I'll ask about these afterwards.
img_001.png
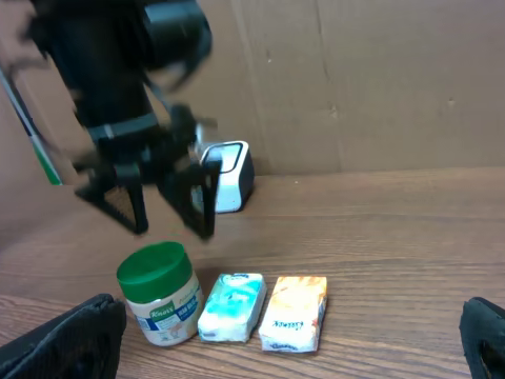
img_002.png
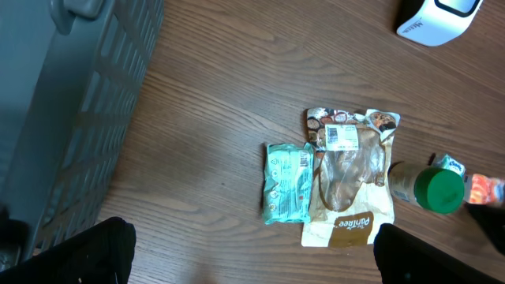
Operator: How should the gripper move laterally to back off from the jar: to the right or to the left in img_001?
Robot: right
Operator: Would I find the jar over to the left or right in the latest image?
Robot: right
